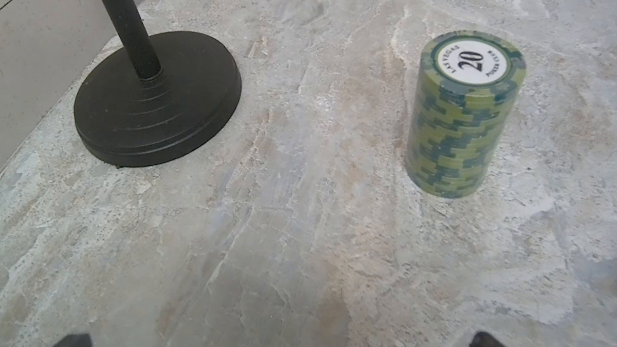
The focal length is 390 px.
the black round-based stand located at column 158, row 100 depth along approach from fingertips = 6.6 in
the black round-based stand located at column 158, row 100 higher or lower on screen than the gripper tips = higher
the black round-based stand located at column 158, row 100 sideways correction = 3.1 in to the left
